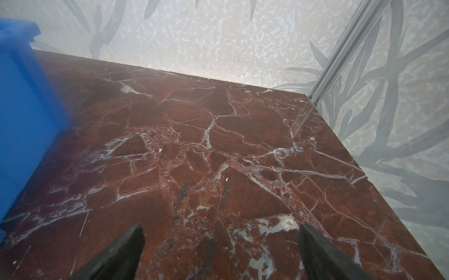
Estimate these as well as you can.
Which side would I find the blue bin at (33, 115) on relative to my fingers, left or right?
That's left.
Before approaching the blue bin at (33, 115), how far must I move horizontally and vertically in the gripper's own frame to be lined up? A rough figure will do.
Go 20 cm to the left and 3 cm up.
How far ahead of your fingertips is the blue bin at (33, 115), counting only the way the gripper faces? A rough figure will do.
About 11 cm.
